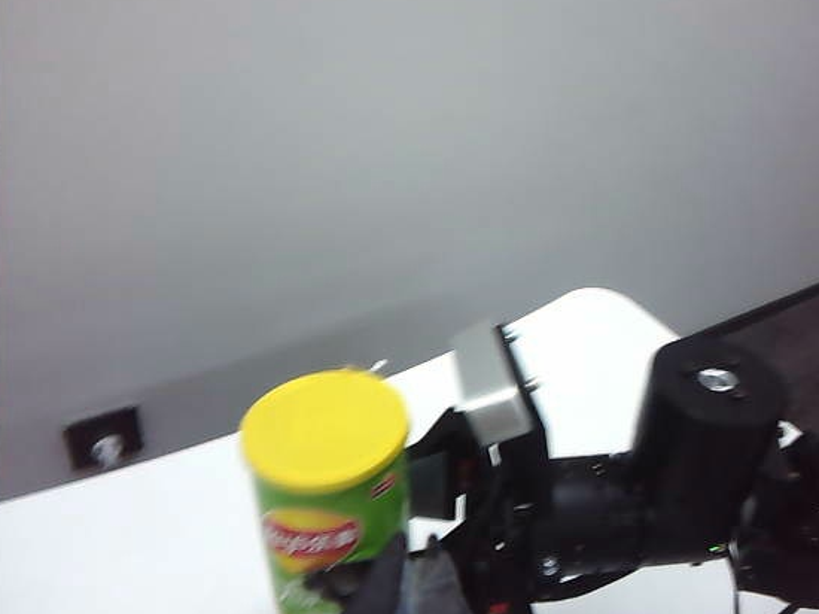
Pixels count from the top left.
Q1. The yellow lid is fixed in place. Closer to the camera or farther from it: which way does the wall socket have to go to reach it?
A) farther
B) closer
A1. B

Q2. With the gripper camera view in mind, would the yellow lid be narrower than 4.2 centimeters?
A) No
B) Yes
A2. A

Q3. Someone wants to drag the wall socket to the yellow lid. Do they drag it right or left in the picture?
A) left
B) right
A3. B

